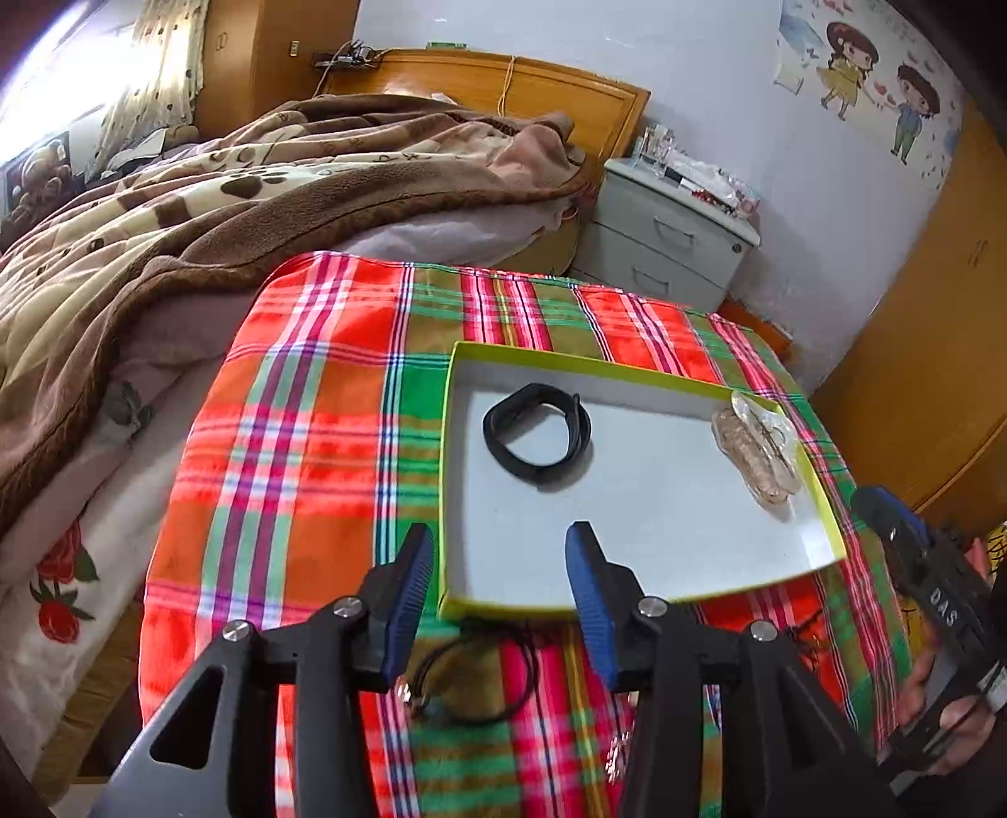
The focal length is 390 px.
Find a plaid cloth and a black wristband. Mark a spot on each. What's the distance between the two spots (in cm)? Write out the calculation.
Plaid cloth: pixel (309, 467), depth ≈ 18.1 cm
Black wristband: pixel (533, 396), depth ≈ 22.5 cm
Offset in the image plane ≈ 12.3 cm
Depth offset = 22.5 − 18.1 = 4.4 cm
Straight-line distance = √(offset in the image plane² + depth offset²) = √(12.3² + 4.4²) = 13.1 cm
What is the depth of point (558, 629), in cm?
15.8
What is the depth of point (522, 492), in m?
0.200
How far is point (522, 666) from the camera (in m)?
0.145
